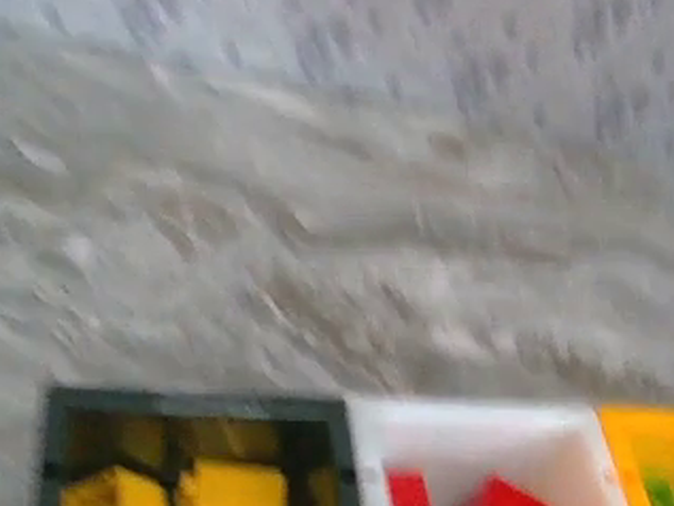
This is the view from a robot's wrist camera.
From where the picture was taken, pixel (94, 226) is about eighteen inches away.
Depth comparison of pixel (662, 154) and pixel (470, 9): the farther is pixel (662, 154).
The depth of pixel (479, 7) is twenty-two inches.
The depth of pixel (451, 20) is twenty-two inches.
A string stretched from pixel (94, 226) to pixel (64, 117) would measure three inches.
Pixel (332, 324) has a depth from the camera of eighteen inches.
